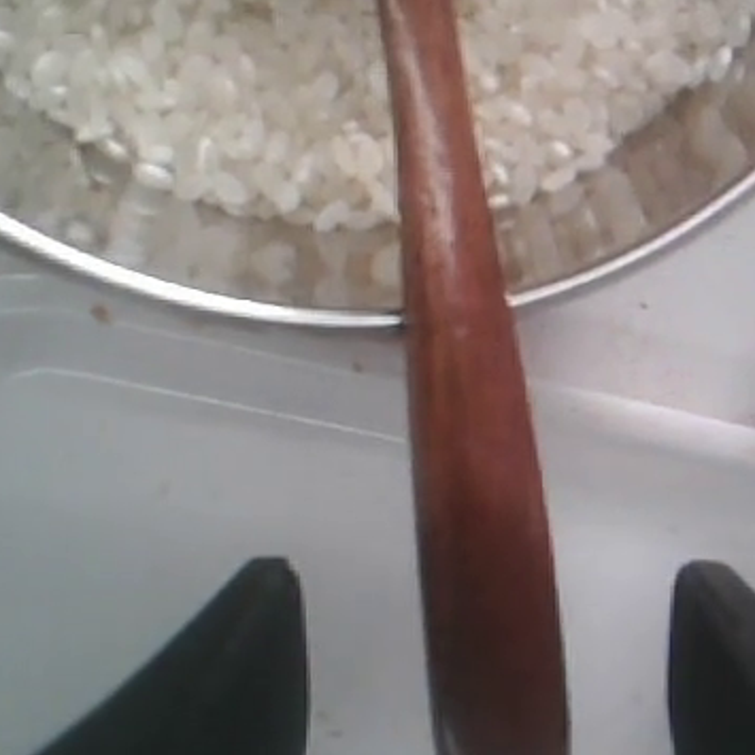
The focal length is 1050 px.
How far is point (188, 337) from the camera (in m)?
0.18
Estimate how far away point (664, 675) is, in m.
0.21
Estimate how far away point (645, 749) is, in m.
0.22
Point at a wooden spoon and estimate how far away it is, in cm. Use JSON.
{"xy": [494, 634], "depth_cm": 10.8}
